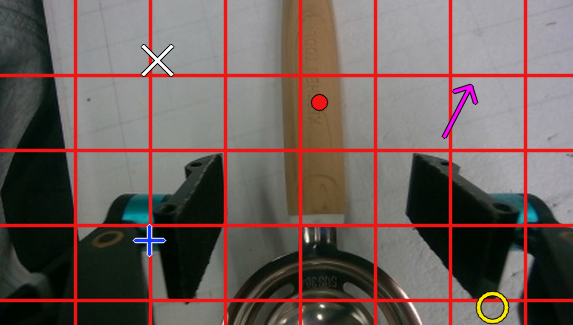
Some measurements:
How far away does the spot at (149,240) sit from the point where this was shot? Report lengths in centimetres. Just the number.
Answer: 7.2
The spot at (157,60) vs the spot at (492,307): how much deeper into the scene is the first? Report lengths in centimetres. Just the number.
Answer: 2.1
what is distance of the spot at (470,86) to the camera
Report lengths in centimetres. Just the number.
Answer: 12.7
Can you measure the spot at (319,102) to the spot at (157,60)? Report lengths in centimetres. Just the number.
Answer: 8.0
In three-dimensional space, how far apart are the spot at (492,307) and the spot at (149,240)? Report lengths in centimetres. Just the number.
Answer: 12.7
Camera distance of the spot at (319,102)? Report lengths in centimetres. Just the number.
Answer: 10.8
